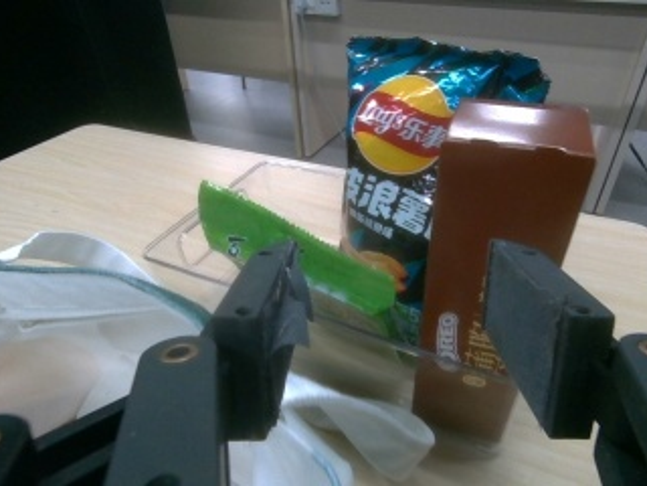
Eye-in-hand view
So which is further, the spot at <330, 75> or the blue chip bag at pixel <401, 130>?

spot at <330, 75>

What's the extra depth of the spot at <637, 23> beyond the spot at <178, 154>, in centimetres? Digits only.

54.4

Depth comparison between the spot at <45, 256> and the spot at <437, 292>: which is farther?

spot at <45, 256>

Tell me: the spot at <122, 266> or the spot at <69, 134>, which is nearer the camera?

spot at <122, 266>

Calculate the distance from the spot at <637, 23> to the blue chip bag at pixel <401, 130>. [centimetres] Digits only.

134.3

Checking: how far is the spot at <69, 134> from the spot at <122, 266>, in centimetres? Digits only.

47.4

